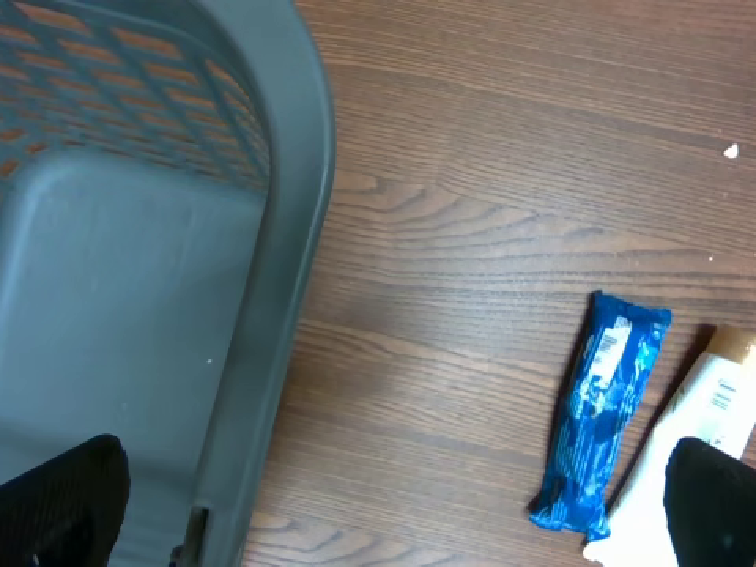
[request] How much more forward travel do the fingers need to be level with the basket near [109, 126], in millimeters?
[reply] Roughly 267 mm.
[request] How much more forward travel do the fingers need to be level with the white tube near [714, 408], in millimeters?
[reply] Roughly 225 mm.
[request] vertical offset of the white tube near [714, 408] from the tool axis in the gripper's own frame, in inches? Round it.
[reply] Down: 7 in.
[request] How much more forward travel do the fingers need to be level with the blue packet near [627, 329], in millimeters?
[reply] Roughly 260 mm.
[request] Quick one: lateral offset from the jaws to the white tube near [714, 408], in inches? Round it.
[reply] Right: 9 in.
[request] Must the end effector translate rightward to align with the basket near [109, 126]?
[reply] No.
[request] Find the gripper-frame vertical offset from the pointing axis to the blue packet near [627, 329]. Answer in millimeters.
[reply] Down: 127 mm.
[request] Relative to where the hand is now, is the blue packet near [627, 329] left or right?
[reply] Right.
